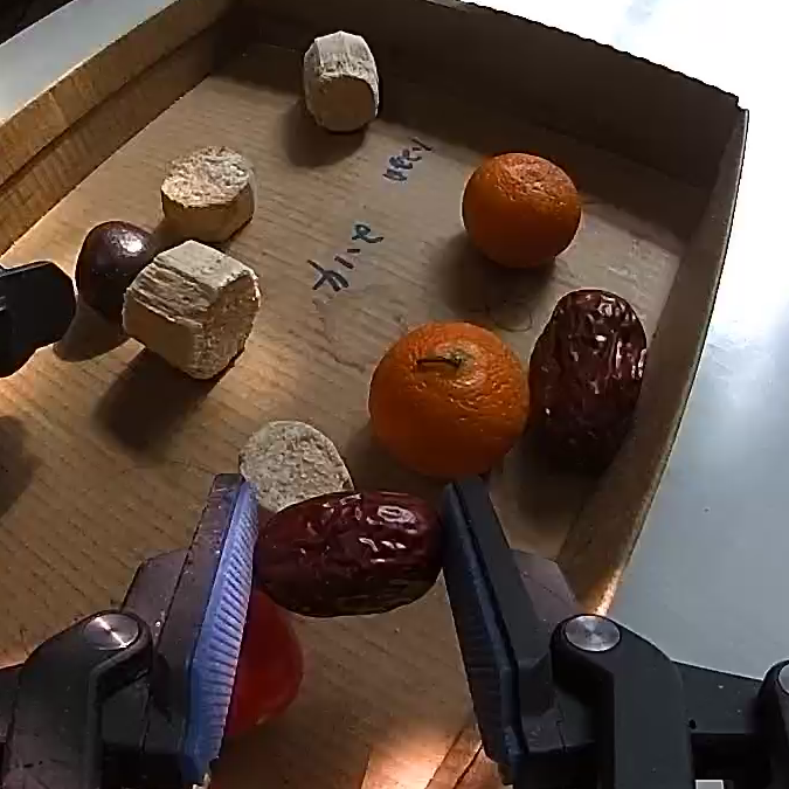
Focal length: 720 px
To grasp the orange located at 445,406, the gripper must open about 3.3 centimetres.
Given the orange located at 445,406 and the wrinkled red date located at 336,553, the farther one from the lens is the orange.
